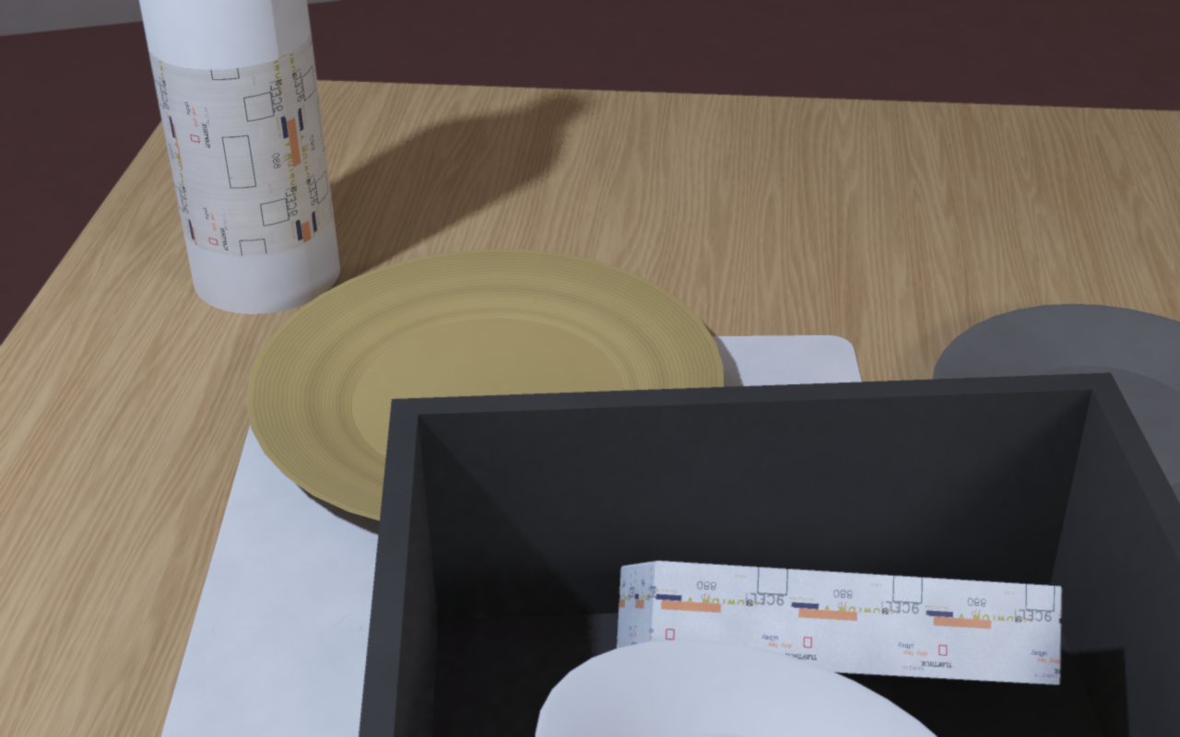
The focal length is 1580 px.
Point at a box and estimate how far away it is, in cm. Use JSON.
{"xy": [851, 619], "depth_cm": 58.6}
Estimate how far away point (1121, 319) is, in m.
0.878
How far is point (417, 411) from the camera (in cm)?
64.6
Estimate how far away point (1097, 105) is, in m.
3.063
